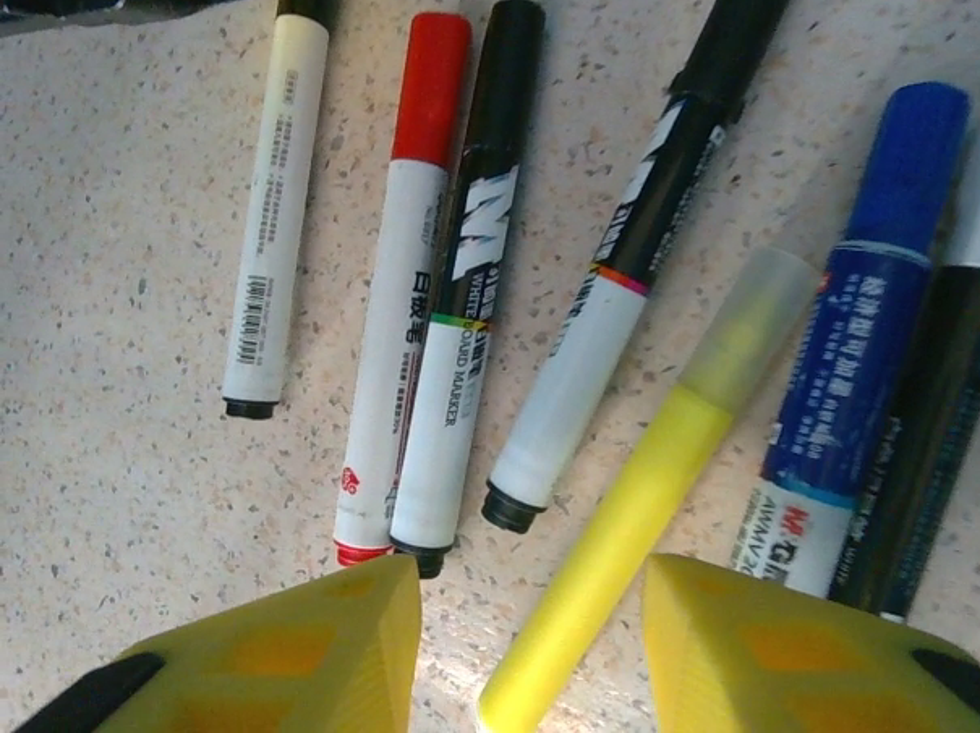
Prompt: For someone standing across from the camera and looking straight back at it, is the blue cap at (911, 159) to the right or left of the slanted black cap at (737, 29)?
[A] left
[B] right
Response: [A]

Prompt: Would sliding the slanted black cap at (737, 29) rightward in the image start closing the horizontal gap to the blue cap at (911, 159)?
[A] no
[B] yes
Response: [B]

